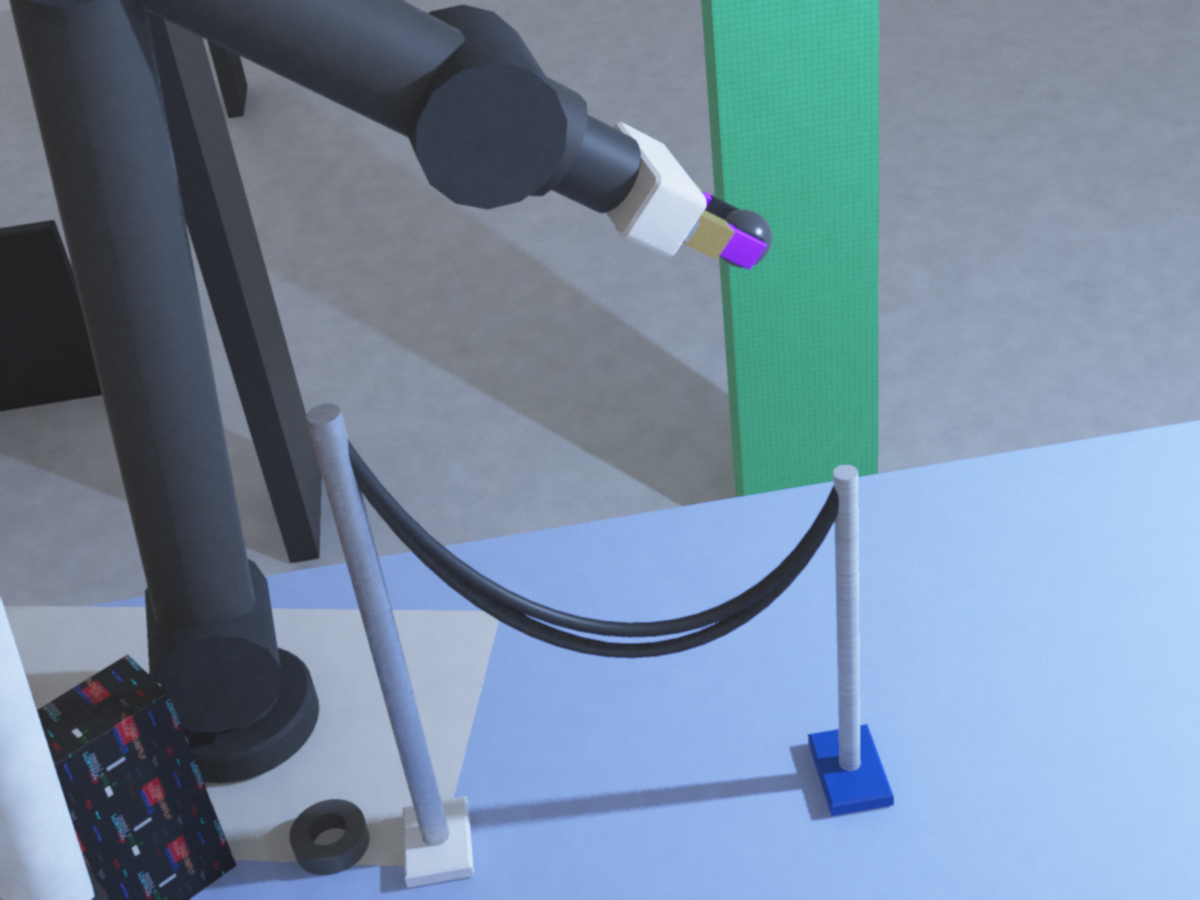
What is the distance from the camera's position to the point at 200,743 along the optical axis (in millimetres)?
1322

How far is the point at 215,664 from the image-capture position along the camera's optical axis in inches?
49.60

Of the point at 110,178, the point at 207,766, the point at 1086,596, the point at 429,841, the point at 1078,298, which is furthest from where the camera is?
the point at 1078,298

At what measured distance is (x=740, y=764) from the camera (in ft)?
4.22

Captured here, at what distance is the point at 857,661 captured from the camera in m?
1.18

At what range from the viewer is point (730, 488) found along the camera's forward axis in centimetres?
286.7

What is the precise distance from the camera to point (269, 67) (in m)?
1.03

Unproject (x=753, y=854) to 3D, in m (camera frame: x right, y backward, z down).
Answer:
(0.121, -1.211, 0.318)

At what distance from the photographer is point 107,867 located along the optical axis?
1.16 meters

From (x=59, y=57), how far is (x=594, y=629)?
0.53m

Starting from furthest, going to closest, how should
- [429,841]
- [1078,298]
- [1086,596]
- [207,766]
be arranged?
[1078,298]
[1086,596]
[207,766]
[429,841]

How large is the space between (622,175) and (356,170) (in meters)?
3.08

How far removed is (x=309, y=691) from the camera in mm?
1361

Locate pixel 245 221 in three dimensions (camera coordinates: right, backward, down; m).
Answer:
(-0.603, -2.623, -0.389)

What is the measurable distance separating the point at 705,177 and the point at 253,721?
8.983ft

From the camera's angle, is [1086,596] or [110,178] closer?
[110,178]

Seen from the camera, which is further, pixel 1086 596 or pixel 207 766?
pixel 1086 596

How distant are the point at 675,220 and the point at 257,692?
0.53 metres

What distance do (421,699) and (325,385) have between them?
198.5 centimetres

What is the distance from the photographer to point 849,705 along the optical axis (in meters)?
1.20

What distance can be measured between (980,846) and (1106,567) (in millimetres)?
350

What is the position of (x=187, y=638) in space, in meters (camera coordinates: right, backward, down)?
(-0.333, -1.244, 0.152)

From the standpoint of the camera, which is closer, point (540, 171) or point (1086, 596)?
point (540, 171)
